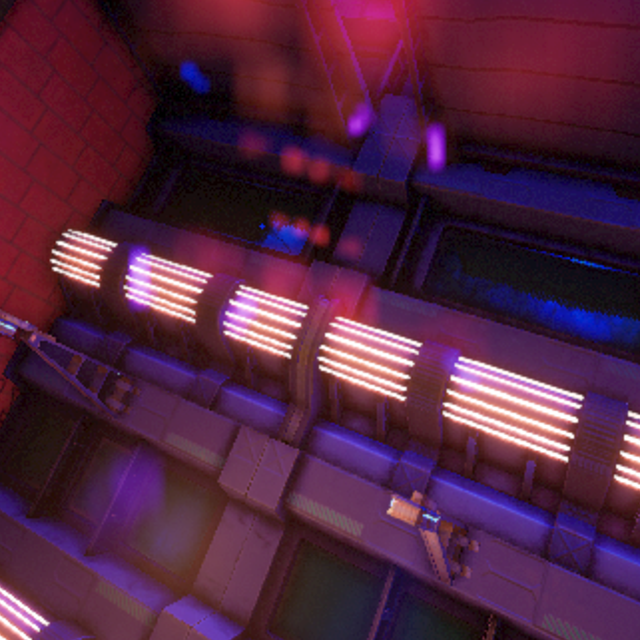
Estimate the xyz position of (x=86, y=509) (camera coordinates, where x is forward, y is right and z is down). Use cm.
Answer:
(1001, -345, 268)

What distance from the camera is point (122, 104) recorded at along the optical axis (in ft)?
34.3

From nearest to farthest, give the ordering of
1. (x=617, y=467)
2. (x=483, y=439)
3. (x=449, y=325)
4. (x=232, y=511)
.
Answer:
(x=617, y=467)
(x=483, y=439)
(x=449, y=325)
(x=232, y=511)

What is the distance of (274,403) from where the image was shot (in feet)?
30.4

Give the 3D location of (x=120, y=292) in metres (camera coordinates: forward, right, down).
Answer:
(9.65, -3.01, -0.48)

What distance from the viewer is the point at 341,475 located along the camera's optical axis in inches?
327

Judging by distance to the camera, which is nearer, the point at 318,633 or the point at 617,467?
the point at 617,467

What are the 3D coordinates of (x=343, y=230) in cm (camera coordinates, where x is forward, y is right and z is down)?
(984, 36, -144)

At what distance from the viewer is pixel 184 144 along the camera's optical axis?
11163 mm

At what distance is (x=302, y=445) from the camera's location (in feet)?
28.7

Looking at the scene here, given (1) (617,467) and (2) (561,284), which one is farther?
(2) (561,284)

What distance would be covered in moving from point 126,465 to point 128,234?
3609 millimetres

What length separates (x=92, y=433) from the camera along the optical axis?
33.3ft

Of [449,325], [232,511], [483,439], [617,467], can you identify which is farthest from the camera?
[232,511]

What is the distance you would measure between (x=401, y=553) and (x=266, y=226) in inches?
210

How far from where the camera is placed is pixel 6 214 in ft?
30.3

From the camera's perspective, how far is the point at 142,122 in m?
11.0

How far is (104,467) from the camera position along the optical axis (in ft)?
33.3

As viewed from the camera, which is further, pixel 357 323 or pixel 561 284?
pixel 561 284

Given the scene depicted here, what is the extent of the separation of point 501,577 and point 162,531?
463cm

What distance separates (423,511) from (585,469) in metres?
3.11

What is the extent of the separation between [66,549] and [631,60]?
30.3 ft

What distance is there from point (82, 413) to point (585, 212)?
7.72m
